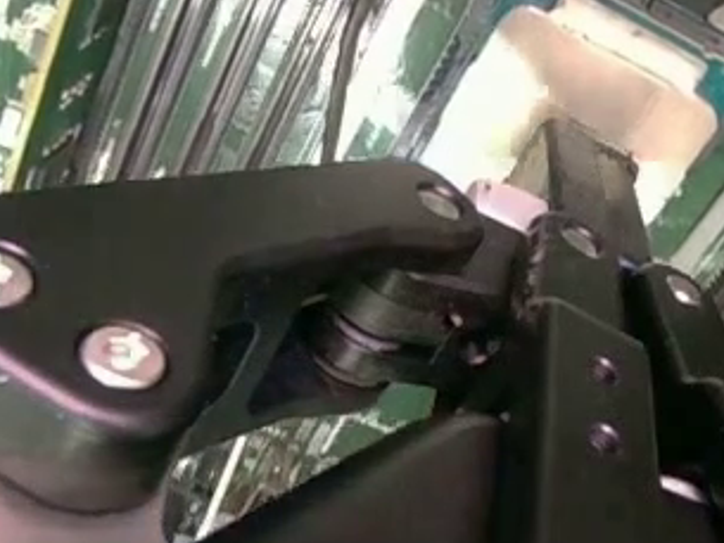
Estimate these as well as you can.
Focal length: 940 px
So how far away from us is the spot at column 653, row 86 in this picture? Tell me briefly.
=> Depth: 0.154 m.
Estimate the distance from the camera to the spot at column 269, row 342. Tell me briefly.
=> The spot at column 269, row 342 sits about 0.103 m away.
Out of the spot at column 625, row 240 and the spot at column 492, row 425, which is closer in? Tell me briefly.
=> The spot at column 492, row 425 is nearer the lens.
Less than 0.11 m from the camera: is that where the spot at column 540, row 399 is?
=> Yes.
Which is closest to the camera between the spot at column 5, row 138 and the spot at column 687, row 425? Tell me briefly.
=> I'd say the spot at column 687, row 425.
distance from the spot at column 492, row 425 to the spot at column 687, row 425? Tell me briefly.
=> Best guess: 0.027 m.
